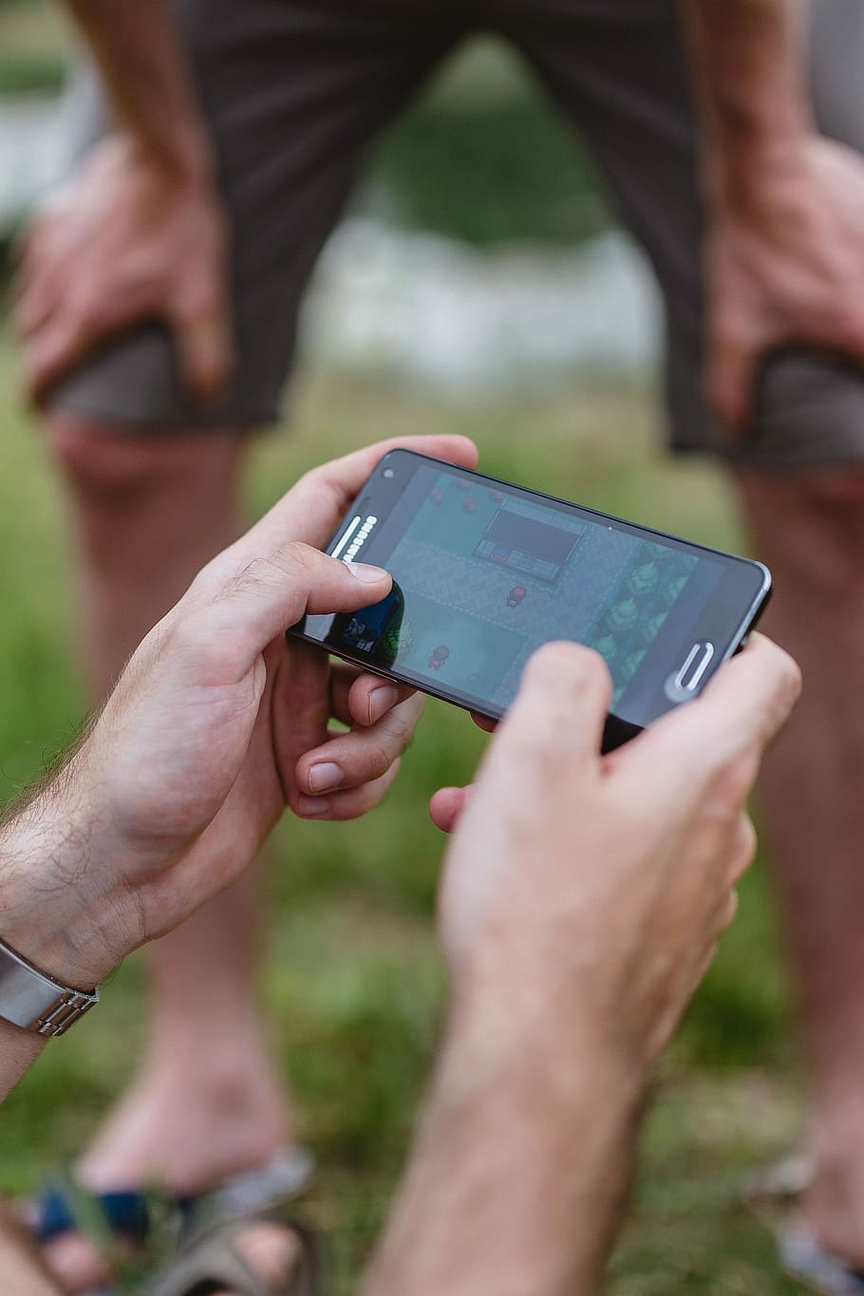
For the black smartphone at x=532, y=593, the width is 7 centimeters.
